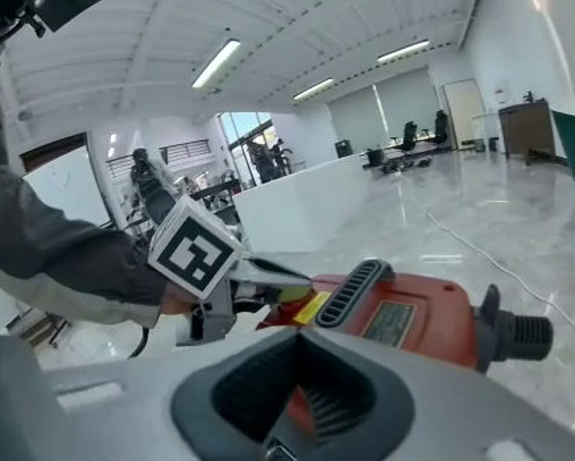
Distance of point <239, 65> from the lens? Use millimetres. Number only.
3142
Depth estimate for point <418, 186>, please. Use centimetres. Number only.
214.1
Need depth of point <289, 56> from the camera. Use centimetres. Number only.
333.0
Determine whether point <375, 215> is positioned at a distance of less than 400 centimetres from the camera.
Yes.
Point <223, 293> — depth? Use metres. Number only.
0.188
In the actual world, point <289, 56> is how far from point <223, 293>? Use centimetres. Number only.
483.3
